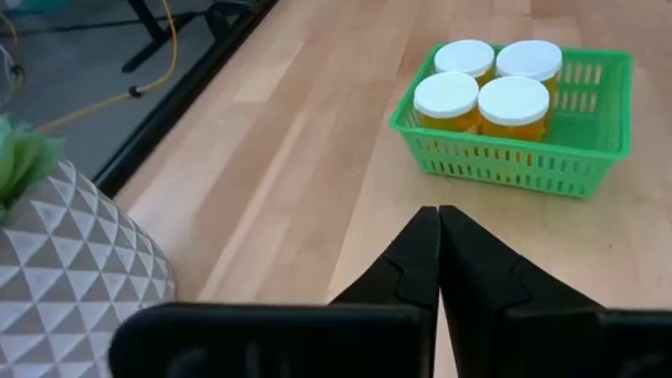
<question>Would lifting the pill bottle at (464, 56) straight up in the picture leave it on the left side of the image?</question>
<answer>no</answer>
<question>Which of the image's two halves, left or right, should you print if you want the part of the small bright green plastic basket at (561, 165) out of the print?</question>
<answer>left</answer>
